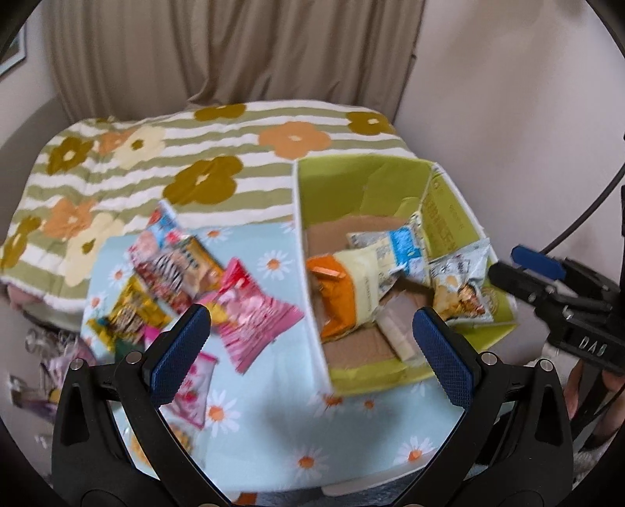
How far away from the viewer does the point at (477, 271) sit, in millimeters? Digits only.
251

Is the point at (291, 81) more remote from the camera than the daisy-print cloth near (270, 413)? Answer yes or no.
yes

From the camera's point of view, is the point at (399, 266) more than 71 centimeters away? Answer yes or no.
no

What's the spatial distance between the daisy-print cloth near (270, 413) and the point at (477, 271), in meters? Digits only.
0.319

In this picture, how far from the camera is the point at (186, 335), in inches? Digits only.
3.2

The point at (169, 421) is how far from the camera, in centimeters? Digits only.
20.6

